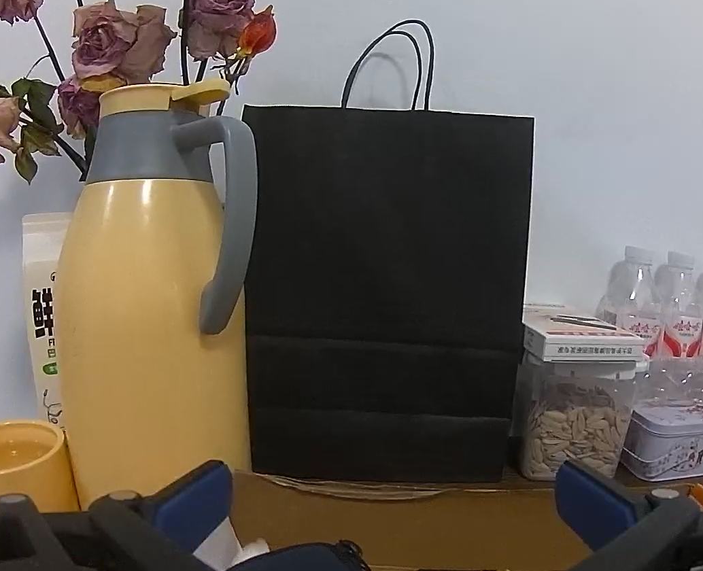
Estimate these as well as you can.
As far as I can tell, point (x=529, y=515) is 28.1 cm from the camera.
As far as I can tell, point (x=154, y=323) is 28.6 cm from the camera.
As far as I can tell, point (x=319, y=34) is 50.7 cm from the camera.
